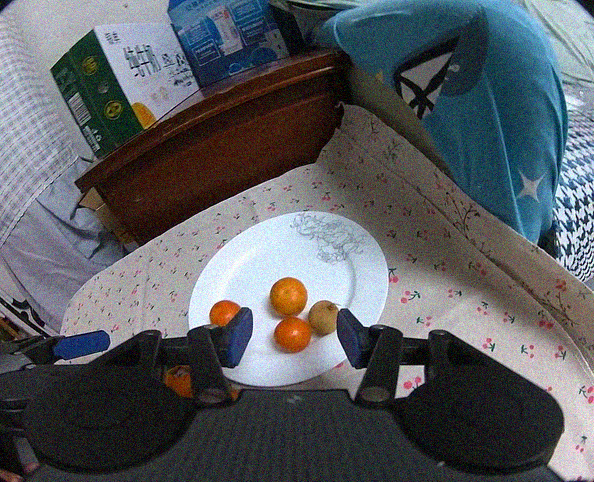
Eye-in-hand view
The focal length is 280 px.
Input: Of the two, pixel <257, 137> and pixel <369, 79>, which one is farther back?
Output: Pixel <257, 137>, by depth.
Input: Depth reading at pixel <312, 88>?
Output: Roughly 35.3 cm.
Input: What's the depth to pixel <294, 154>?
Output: I'd estimate 42.4 cm.
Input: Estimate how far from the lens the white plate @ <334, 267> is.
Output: About 27.3 cm from the camera.
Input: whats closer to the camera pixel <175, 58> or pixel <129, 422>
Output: Pixel <129, 422> is closer to the camera.
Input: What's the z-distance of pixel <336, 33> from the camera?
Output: The depth is 28.9 cm.
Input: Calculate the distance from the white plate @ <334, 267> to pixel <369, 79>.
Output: Best guess: 23.1 cm.
